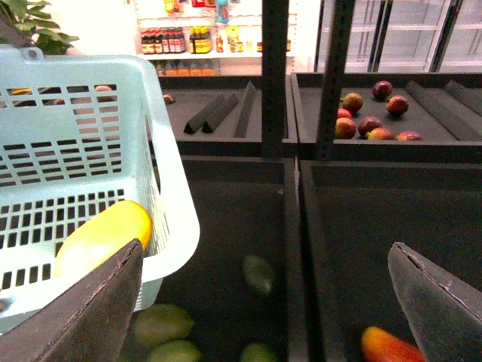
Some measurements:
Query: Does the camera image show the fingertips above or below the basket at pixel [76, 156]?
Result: below
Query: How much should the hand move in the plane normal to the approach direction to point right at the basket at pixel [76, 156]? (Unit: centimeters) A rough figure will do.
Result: 23 cm left, then 10 cm down
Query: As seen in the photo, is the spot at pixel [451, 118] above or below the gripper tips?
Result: above
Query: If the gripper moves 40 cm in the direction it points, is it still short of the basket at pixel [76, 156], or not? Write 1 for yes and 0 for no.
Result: 0
